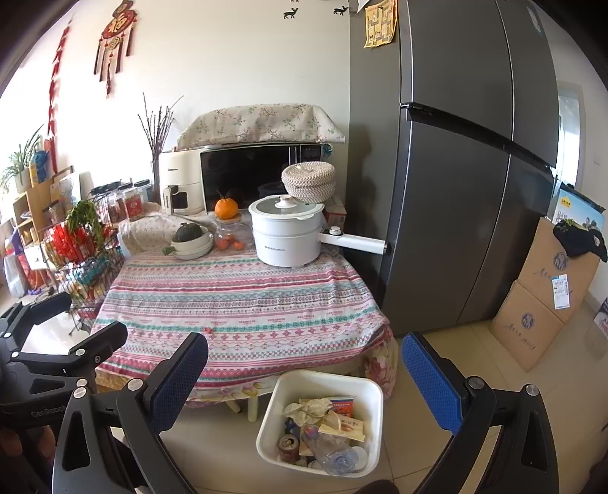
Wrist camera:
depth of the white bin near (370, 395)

approximately 44.7 centimetres

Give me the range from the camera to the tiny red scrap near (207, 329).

approximately 50.2 centimetres

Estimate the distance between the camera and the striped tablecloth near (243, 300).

approximately 59.9 centimetres

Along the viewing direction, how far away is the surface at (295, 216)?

approximately 62.3 centimetres

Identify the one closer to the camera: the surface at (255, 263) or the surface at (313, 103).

the surface at (255, 263)

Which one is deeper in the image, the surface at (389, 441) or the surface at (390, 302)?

the surface at (390, 302)

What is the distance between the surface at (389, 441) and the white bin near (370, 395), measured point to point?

approximately 25.8 centimetres

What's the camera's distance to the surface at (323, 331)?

approximately 50.6 centimetres

